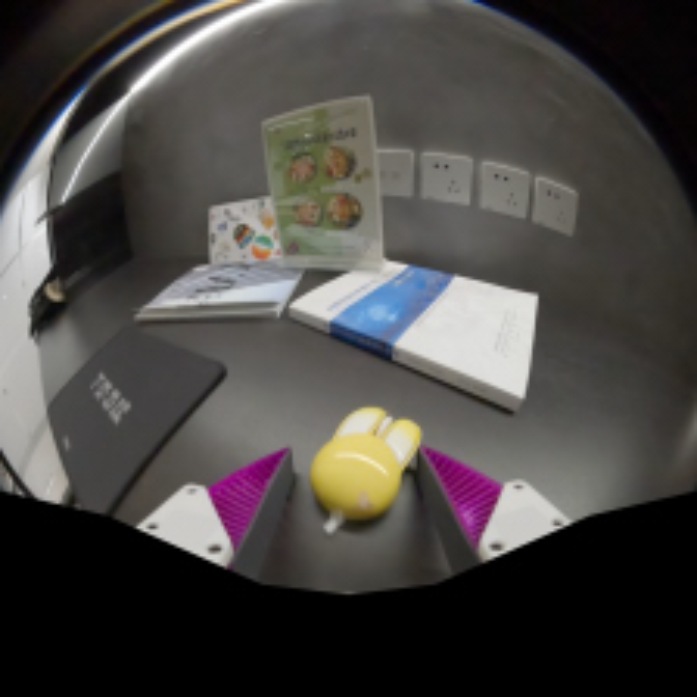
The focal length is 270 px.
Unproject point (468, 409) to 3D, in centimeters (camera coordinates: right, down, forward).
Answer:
(11.3, 5.8, 23.7)

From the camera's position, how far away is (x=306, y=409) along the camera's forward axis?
9.56 inches

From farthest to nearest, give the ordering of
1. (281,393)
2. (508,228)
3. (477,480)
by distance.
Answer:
1. (508,228)
2. (281,393)
3. (477,480)

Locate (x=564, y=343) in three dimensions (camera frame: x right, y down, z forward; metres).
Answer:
(0.328, -0.006, 0.315)

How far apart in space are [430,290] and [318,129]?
32.4 cm

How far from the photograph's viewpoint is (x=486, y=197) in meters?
0.367

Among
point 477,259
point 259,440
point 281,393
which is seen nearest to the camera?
point 259,440

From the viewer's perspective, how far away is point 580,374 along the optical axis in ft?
0.856

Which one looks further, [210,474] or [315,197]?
[315,197]

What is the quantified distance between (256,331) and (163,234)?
736 millimetres

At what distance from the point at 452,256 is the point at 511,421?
1.105 feet

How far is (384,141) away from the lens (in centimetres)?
37.7

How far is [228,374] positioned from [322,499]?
0.611 ft

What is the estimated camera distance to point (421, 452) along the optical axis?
0.162 metres

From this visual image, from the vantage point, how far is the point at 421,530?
0.150 metres

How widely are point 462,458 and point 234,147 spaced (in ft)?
2.369

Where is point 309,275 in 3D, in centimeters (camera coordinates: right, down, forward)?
(-7.4, -13.5, 49.4)

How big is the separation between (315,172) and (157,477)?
473 millimetres

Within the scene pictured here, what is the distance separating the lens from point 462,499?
0.098m

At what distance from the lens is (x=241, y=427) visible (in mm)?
224

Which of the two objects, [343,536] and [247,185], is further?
[247,185]

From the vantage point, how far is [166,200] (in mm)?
627

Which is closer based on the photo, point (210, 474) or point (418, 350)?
point (210, 474)
